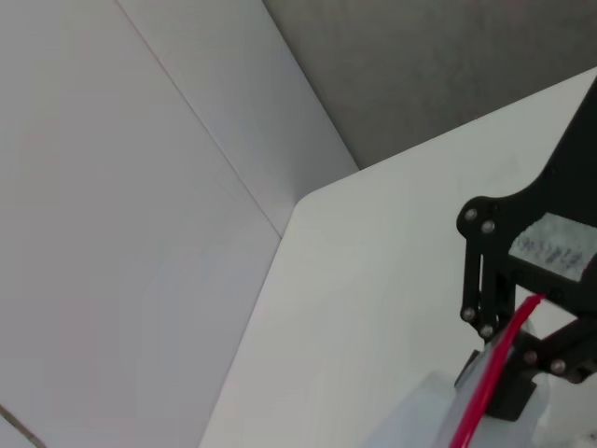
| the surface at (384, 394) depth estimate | 15.4 in |
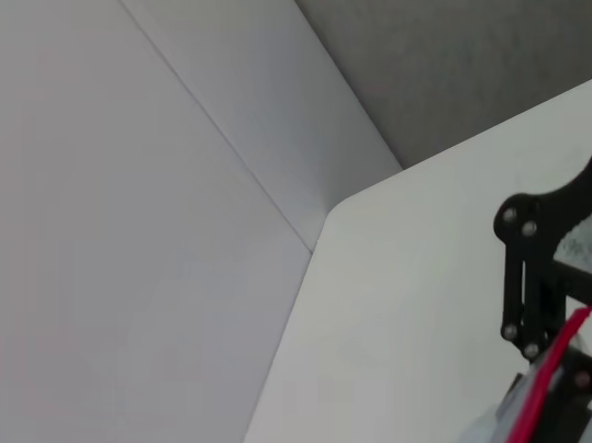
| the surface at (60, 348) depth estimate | 16.9 in |
